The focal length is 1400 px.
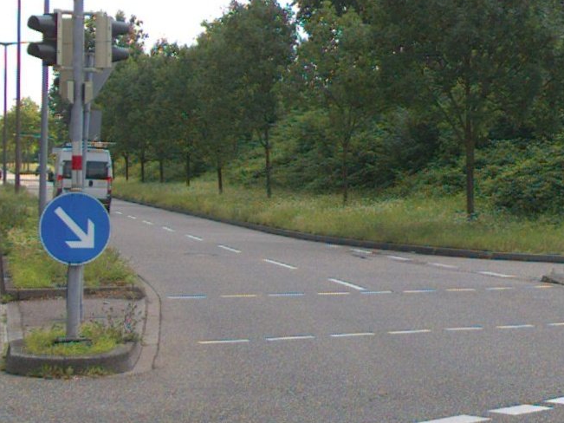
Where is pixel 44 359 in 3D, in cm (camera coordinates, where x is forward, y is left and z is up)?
(1258, 203, -122)

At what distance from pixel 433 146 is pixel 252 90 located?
58.1 feet

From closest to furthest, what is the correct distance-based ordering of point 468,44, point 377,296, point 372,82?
1. point 377,296
2. point 468,44
3. point 372,82

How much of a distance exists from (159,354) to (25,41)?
5775 cm

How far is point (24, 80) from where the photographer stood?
68811 mm

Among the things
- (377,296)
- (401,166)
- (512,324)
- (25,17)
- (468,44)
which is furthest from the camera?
(25,17)

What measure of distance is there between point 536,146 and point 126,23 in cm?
3227

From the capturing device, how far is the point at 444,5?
122ft

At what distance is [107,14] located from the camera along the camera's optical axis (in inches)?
653

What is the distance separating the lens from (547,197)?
39.0 m

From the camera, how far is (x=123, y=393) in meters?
10.6

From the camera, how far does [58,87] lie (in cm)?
3627

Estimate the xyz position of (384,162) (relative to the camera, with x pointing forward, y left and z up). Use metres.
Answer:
(58.22, -4.25, 1.92)

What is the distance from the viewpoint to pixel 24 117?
68.8 meters

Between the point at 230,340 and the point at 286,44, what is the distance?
53.6 meters

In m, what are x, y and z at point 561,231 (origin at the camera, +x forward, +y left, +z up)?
(32.26, -6.53, -0.45)

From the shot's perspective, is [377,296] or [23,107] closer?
[377,296]

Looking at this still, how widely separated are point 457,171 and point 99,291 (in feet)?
101

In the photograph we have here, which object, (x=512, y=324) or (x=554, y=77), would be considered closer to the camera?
(x=512, y=324)

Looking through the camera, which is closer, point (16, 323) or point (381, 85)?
point (16, 323)

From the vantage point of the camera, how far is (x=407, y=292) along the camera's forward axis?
19.8m

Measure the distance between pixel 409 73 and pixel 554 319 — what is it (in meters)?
22.0

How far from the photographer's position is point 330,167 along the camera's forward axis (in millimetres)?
66713
